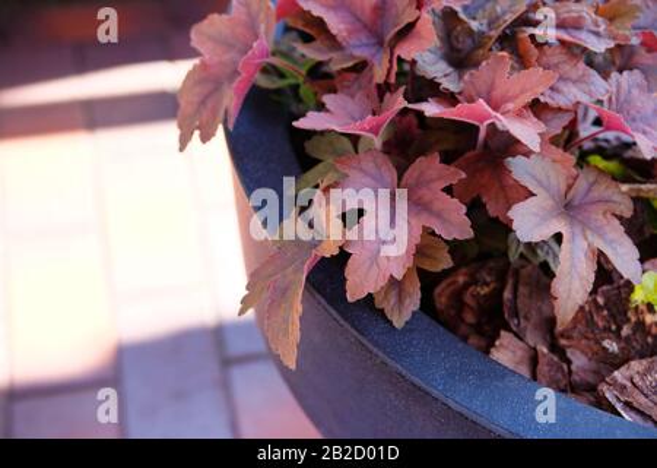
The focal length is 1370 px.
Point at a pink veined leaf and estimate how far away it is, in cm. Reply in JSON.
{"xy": [575, 225], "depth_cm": 68.7}
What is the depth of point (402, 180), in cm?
69.7
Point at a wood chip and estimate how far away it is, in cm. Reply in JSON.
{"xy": [529, 306], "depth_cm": 74.8}
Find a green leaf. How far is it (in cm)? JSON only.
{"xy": [535, 252], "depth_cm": 76.0}
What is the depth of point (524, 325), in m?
0.746
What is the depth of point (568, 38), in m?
0.709
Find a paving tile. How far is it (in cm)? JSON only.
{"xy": [151, 218], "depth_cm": 119.2}
